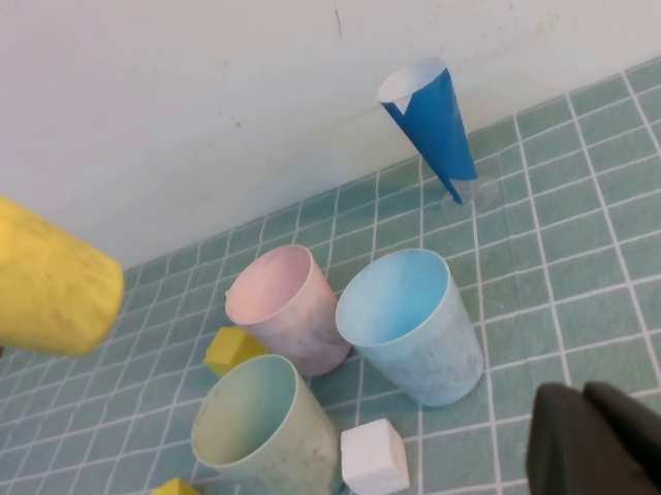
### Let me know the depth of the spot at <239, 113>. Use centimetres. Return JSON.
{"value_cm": 64.1}

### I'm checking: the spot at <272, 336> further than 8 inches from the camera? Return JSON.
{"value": true}

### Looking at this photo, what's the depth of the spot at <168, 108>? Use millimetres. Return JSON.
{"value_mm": 649}

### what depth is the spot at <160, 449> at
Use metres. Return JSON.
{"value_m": 0.527}

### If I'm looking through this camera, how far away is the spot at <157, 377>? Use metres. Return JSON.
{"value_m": 0.601}

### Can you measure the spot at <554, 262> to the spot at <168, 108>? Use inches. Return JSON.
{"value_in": 16.4}

